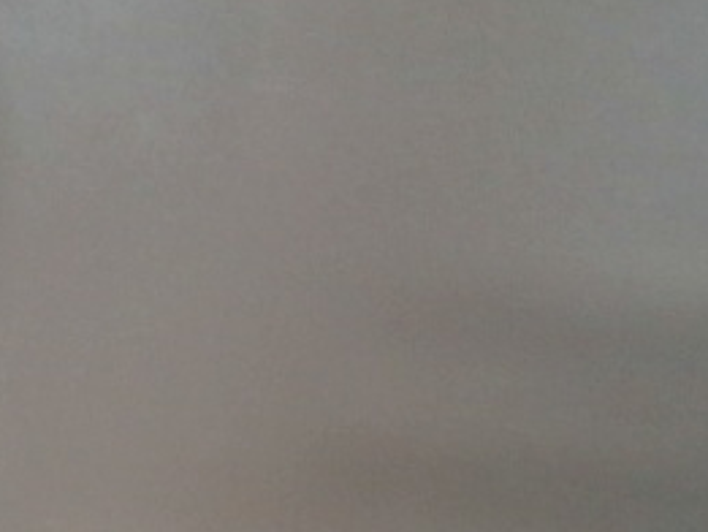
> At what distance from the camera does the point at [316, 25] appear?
That's 60.4 cm.
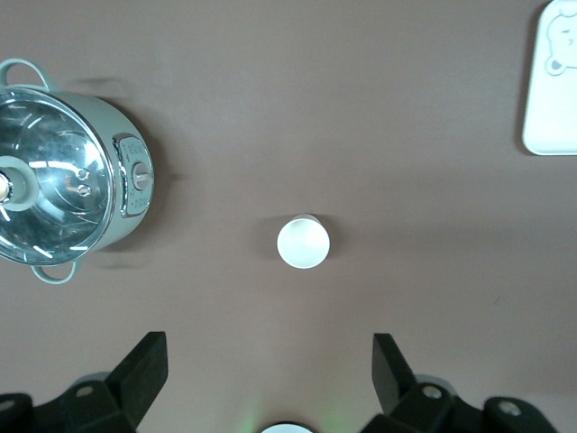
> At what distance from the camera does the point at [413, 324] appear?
That's 62.2 cm.
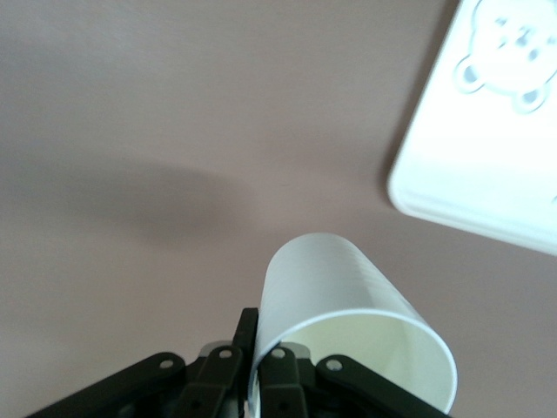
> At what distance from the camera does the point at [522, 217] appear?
That's 34.1 cm.
